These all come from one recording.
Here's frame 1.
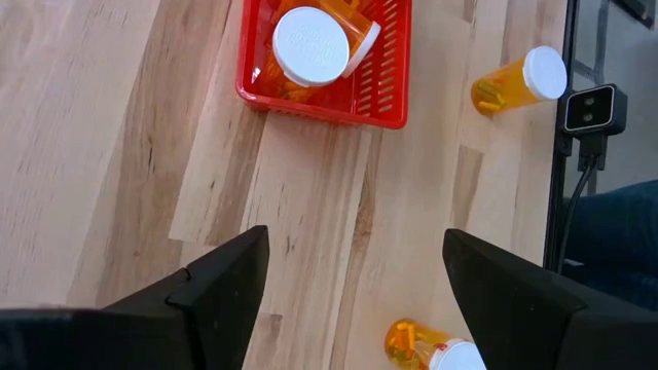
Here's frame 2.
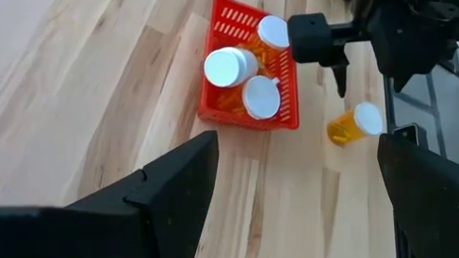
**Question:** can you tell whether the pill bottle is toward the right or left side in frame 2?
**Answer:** right

